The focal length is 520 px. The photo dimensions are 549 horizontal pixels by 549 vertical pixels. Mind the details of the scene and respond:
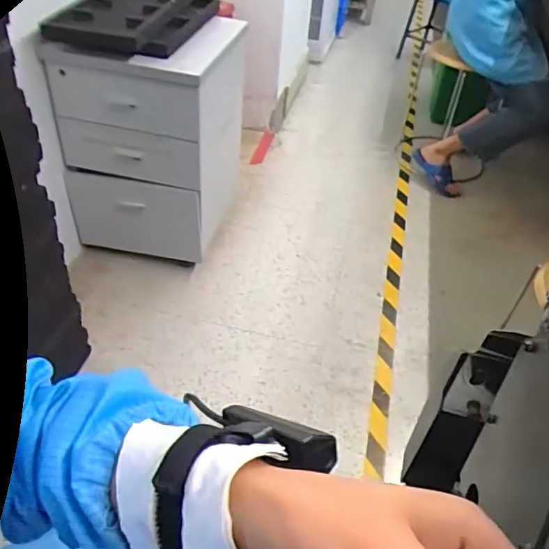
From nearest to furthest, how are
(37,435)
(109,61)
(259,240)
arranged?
(37,435), (109,61), (259,240)

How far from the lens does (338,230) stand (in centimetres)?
185.3

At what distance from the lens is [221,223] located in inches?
71.25

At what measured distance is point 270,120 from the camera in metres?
2.477

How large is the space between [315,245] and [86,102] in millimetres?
830

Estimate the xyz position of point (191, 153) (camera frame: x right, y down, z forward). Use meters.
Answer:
(-0.217, -0.318, 1.370)

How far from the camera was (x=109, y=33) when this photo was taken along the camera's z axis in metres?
1.289

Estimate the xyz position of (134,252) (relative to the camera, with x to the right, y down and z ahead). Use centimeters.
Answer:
(-43.5, -6.8, 161.2)

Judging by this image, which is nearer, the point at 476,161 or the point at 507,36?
the point at 507,36

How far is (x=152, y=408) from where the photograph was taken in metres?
0.326

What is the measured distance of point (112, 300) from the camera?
1468 millimetres

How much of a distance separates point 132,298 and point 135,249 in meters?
0.182

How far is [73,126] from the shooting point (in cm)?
138.8

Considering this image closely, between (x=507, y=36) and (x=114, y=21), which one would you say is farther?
(x=507, y=36)

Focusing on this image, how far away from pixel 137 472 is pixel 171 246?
4.351 feet

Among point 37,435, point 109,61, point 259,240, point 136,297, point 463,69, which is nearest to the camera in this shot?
point 37,435

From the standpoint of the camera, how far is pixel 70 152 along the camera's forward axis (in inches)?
56.53

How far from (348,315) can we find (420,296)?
23.2 centimetres

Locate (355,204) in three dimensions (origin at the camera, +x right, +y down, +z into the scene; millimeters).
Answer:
(313, -270, 2010)

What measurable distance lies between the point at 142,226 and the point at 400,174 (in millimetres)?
1206

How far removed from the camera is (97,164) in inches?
56.94

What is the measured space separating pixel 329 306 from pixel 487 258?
0.609 meters

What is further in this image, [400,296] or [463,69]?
[463,69]
